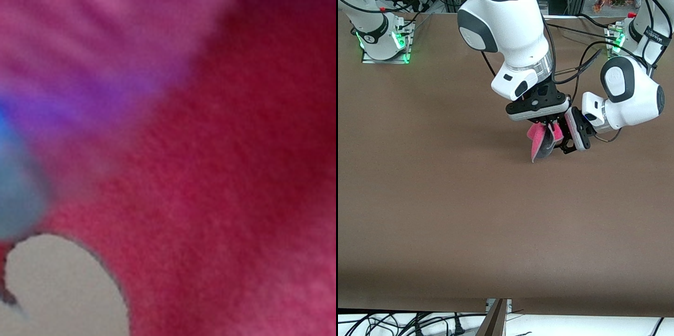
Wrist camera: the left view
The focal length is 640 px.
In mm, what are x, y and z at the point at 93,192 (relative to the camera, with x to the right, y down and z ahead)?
(-17, 6, 151)

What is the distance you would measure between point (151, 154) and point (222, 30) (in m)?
0.03

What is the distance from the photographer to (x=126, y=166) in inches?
5.61

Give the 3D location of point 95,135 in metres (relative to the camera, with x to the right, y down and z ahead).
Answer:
(-0.015, -0.007, 0.140)

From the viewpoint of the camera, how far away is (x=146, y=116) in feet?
0.44

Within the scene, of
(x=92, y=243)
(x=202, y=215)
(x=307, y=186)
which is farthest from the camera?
(x=92, y=243)

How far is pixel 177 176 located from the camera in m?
0.13

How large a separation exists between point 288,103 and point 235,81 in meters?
0.01

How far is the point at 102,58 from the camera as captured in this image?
128 mm

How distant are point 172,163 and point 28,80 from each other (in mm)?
32

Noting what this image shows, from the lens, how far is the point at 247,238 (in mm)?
116

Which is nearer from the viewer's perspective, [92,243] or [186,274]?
[186,274]

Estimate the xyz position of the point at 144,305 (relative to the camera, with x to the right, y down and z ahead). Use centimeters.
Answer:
(-0.5, 3.0, 14.1)

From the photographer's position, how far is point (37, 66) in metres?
0.13

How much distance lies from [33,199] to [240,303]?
6.4 cm

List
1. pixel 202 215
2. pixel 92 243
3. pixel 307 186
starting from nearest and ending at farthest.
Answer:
pixel 307 186 < pixel 202 215 < pixel 92 243

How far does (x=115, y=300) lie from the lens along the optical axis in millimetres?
339

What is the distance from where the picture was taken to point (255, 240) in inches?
4.48

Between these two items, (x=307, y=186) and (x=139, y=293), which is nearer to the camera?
(x=307, y=186)

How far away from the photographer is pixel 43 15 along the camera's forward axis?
0.12 meters

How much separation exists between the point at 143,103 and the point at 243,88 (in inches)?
0.94

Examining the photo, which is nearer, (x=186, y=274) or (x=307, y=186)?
(x=307, y=186)
